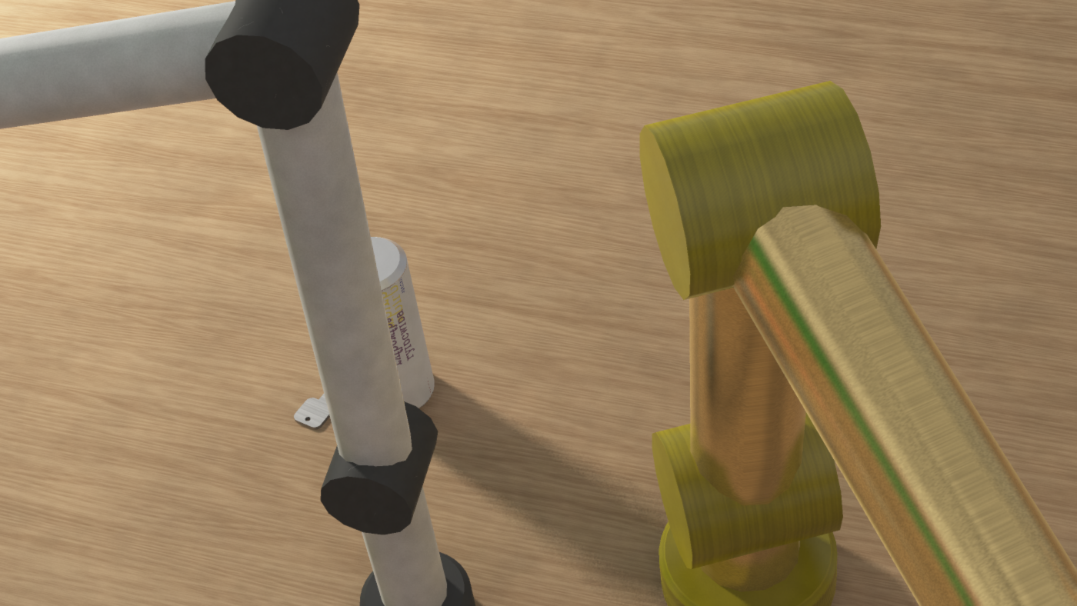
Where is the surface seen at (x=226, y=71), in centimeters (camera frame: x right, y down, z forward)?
(-13.6, -10.1, 77.9)

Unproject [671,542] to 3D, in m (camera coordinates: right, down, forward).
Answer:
(0.084, 0.151, 1.124)

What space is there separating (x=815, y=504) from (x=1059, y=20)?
2.086ft

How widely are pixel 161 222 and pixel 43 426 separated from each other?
0.699 ft

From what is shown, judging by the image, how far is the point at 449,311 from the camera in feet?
4.359

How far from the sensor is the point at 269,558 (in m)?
1.191

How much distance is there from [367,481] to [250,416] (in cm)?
31.2

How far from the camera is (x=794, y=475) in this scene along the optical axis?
1024mm

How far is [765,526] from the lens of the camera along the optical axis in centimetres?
103.1

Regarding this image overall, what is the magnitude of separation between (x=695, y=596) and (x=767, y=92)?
51.6 cm

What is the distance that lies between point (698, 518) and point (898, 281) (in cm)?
35.7

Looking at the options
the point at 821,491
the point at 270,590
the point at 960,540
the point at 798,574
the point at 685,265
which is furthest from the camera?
the point at 270,590

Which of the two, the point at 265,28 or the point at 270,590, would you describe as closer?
the point at 265,28

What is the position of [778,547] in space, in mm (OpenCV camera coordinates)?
(143, 146, 1068)

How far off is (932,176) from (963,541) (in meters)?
0.671

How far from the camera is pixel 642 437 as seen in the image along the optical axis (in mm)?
1228

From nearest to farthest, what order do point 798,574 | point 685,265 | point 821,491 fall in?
1. point 685,265
2. point 821,491
3. point 798,574

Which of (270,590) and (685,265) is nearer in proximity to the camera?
(685,265)

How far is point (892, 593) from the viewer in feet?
3.682

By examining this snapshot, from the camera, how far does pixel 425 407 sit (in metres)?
1.267

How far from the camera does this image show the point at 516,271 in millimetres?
1351

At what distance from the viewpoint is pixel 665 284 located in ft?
4.348

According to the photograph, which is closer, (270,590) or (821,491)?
(821,491)
